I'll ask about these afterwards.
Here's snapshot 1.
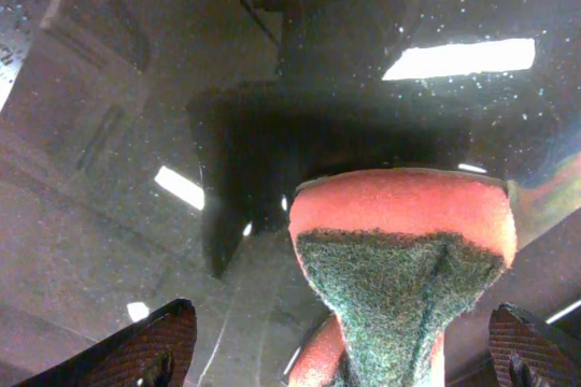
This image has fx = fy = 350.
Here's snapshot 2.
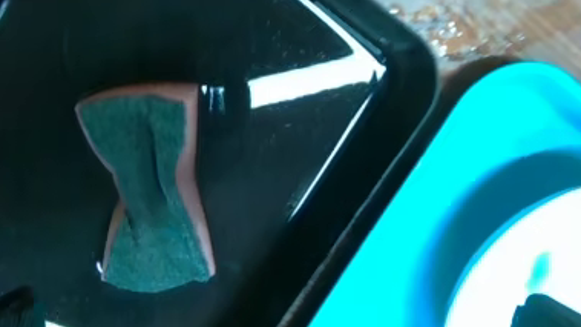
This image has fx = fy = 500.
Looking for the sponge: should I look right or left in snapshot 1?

Right

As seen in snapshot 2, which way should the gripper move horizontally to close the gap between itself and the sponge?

Left

